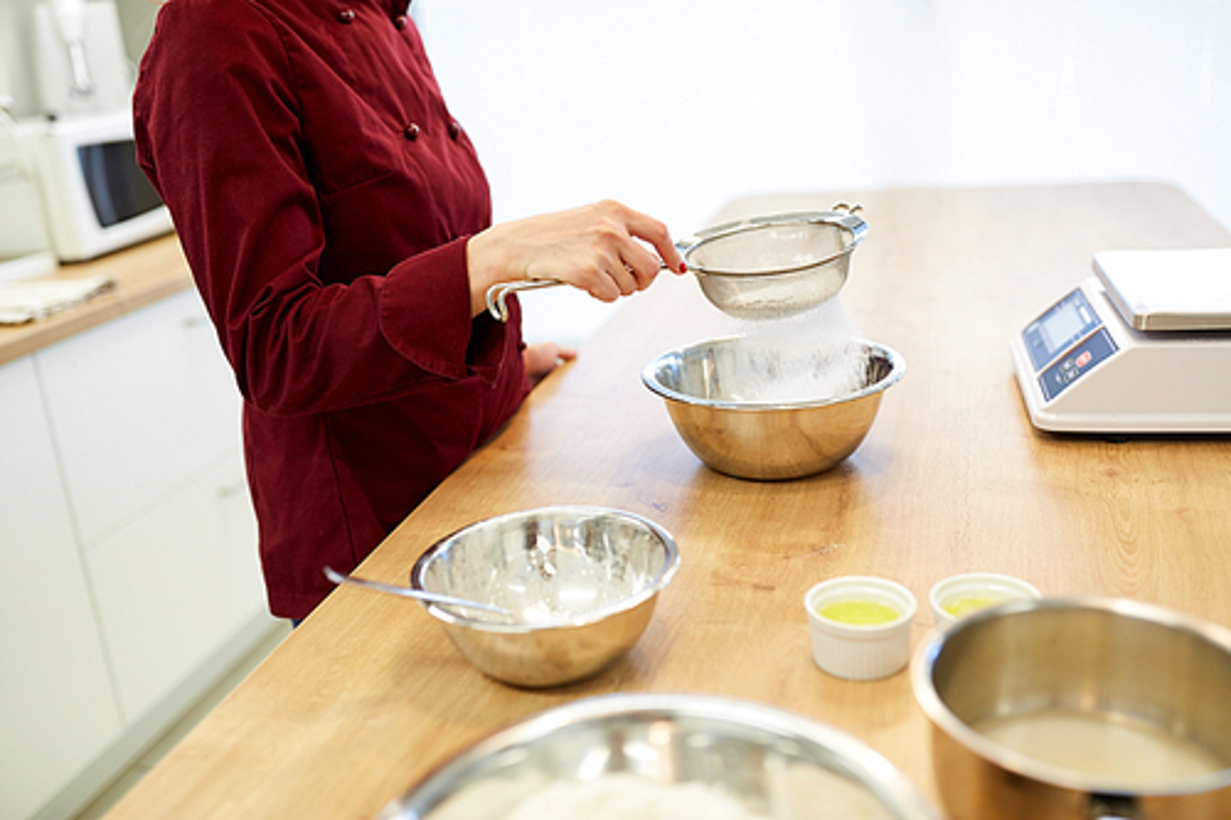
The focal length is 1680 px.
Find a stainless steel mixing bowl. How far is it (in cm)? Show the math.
Location: (550, 589)
Edge pixels: (429, 606), (678, 567)
Size in the image = √((678 − 429)² + (606 − 567)²) = 252 px
Physical size ≈ 19.0 cm
Depth = focal length × physical size / size in the image = 1680 × 19.0 / 252 = 126.7 cm
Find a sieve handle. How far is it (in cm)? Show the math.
Location: (537, 284)
Edge pixels: (488, 301), (695, 242)
Size in the image = √((695 − 488)² + (301 − 242)²) = 215 px
Physical size ≈ 17.4 cm
Depth = focal length × physical size / size in the image = 1680 × 17.4 / 215 = 136.0 cm
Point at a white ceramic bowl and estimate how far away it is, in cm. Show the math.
Location: (860, 636)
Edge pixels: (803, 604), (909, 646)
Size in the image = √((909 − 803)² + (646 − 604)²) = 114 px
Physical size ≈ 7.8 cm
Depth = focal length × physical size / size in the image = 1680 × 7.8 / 114 = 114.9 cm
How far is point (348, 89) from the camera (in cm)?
144.7
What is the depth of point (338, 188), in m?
1.453
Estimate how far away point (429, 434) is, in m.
1.569
